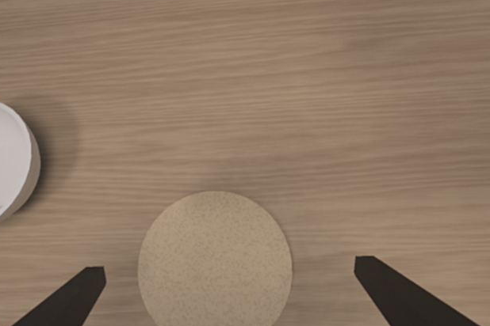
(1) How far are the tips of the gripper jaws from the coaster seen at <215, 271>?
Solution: 0.063 m.
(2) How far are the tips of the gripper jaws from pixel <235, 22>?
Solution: 0.199 m.
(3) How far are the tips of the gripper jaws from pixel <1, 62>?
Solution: 0.267 m.
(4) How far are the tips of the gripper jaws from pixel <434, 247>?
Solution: 0.143 m.
